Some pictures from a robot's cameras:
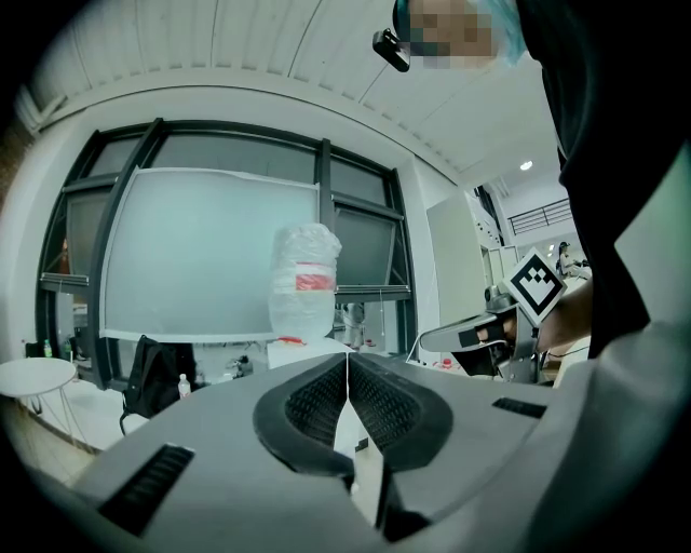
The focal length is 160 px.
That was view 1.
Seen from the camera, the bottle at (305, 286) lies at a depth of 582 mm.
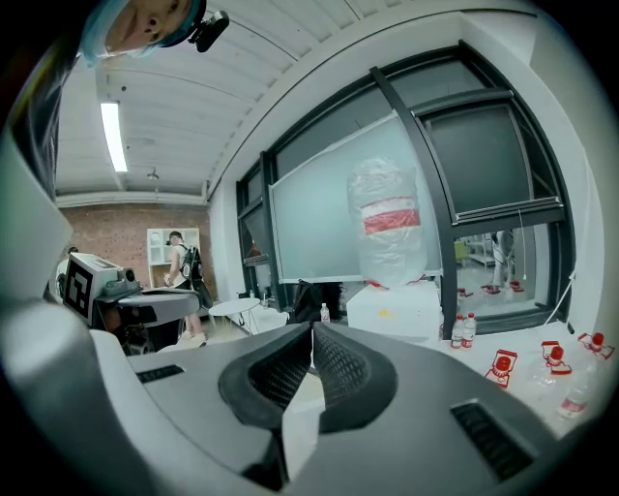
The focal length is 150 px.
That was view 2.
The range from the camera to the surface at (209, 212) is 3150 mm.
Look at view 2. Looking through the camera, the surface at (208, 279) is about 2965 mm away.
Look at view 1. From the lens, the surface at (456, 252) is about 1251 mm away.
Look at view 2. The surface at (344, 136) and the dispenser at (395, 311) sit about 1621 mm from each other.
